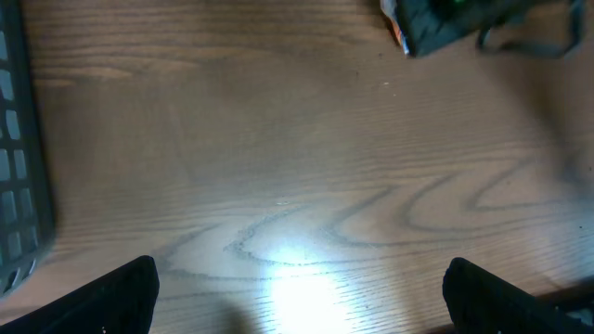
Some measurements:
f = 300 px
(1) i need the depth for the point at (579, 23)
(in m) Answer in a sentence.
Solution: From where the picture was taken, the point at (579, 23) is about 0.40 m away.
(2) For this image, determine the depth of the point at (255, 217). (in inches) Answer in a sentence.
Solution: The point at (255, 217) appears at a camera distance of 14 in.
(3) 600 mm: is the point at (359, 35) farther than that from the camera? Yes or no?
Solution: No
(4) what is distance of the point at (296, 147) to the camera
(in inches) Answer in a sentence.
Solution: Relative to the camera, the point at (296, 147) sits at a depth of 14 in.
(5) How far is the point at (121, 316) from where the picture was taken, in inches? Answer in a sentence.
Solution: Looking through the camera, the point at (121, 316) is about 3 in away.
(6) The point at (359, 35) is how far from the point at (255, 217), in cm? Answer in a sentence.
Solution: The 3D distance between the point at (255, 217) and the point at (359, 35) comes to 25 cm.
